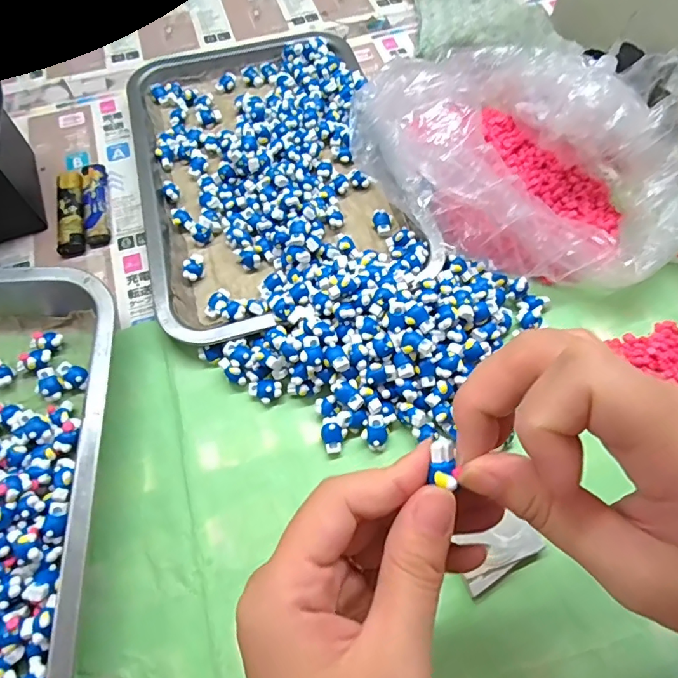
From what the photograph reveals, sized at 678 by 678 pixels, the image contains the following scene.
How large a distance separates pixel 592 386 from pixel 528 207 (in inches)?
9.25

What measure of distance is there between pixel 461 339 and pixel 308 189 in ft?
0.569

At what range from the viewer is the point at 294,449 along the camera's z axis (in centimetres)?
30.3

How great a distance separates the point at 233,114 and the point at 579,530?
437 mm

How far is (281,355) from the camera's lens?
0.306 meters

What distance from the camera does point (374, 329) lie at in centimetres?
30.3

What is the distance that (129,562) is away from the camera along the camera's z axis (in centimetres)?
27.5

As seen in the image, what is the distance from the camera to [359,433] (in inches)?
11.87

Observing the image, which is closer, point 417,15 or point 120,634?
point 120,634

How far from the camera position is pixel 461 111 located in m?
0.311

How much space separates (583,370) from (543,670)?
0.208 metres

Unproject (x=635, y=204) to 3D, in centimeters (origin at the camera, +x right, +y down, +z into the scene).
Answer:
(21.6, -9.8, 34.6)

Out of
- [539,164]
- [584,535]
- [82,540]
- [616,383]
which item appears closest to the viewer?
[616,383]

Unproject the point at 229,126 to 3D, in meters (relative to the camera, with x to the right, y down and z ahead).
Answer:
(-0.101, -0.196, 0.437)

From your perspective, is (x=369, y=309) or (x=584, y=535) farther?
(x=369, y=309)

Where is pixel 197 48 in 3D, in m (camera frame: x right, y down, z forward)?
(-0.148, -0.303, 0.495)

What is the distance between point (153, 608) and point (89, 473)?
8.3 cm

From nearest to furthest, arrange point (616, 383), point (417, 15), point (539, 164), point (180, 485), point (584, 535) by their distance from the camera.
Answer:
point (616, 383), point (584, 535), point (180, 485), point (539, 164), point (417, 15)

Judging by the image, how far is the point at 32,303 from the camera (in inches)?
13.20

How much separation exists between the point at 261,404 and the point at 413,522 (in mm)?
176

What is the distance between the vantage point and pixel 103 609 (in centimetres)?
26.4

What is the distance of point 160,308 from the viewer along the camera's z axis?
32.8 cm

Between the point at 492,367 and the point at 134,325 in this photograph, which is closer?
the point at 492,367
